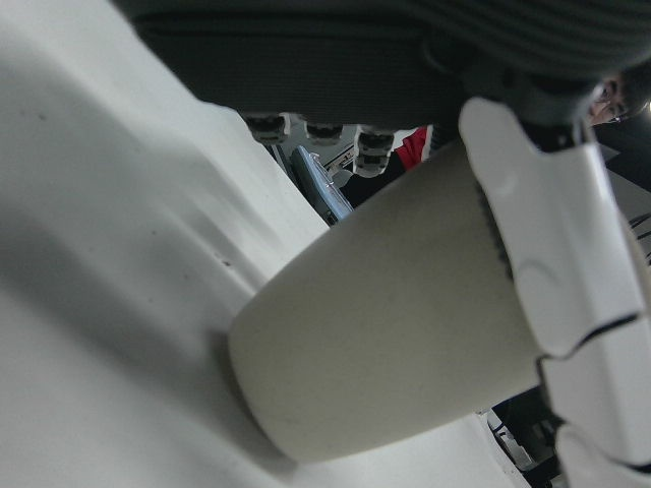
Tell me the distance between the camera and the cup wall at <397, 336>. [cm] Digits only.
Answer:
11.0
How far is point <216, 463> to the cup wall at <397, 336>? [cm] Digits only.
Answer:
5.6
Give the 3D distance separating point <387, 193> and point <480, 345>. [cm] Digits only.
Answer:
4.2
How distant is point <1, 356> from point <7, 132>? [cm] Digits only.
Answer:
6.8
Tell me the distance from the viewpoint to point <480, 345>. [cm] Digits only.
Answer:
10.6
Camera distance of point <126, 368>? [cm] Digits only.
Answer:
10.9
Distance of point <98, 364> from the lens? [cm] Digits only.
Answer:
10.2
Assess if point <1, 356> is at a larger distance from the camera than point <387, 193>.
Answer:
No
